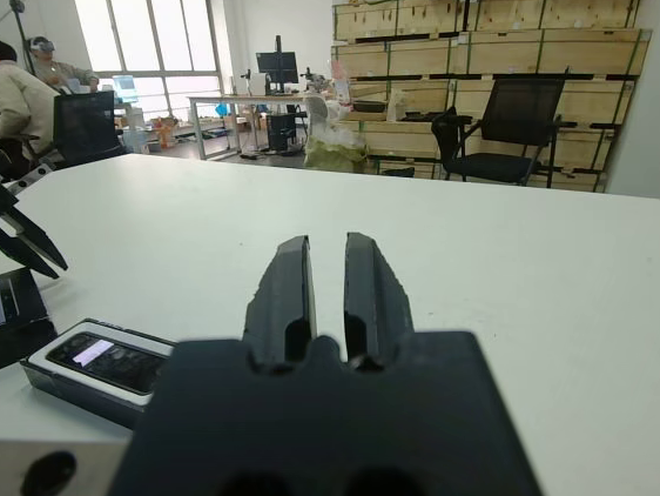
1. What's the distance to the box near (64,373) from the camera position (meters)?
0.21
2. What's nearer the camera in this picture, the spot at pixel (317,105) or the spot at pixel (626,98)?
spot at pixel (626,98)
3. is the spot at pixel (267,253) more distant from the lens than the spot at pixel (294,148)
No.
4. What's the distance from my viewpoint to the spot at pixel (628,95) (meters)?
2.18
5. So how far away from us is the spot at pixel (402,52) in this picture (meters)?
2.99
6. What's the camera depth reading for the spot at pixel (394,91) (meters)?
3.09
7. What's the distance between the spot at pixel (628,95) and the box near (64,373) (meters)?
3.03
